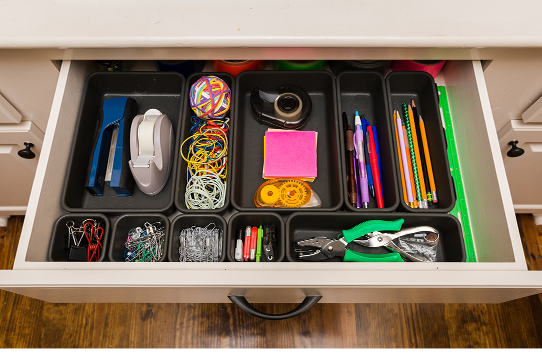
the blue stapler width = 4.8 centimetres
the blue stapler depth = 62.3 centimetres
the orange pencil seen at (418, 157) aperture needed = 0.7 centimetres
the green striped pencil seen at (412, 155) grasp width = 0.7 centimetres
